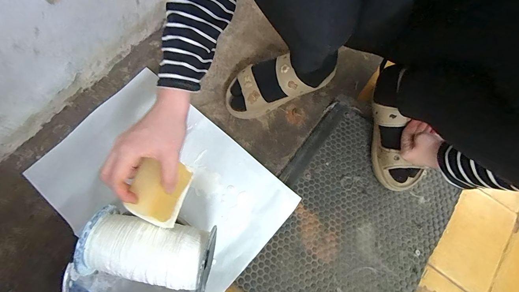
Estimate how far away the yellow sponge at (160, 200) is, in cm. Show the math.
Opposite edges: (179, 162), (155, 225)
True size ≈ 9.4 cm
Size in the image = √((179 - 155)² + (225 - 162)²) = 67 px
Focal length ≈ 260 px
Distance = focal length · true size / size in the image = 260 · 9.4 / 67 = 36.5 cm
